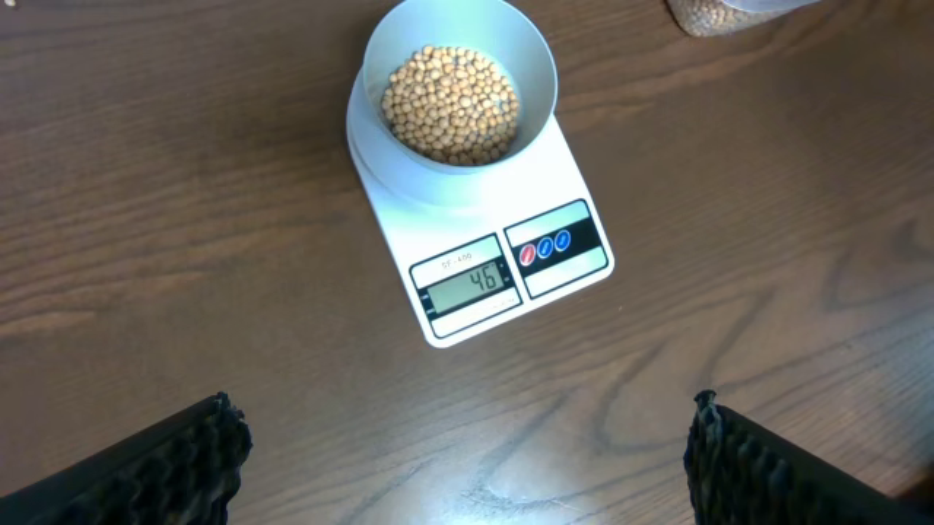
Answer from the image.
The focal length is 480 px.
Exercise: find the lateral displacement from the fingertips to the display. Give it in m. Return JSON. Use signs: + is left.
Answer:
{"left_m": -0.005}
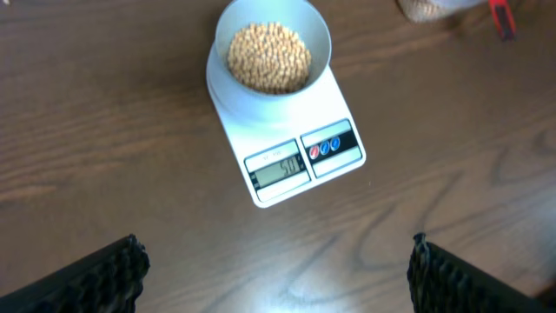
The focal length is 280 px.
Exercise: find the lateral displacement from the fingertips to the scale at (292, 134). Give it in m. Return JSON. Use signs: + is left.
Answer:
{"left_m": -0.014}
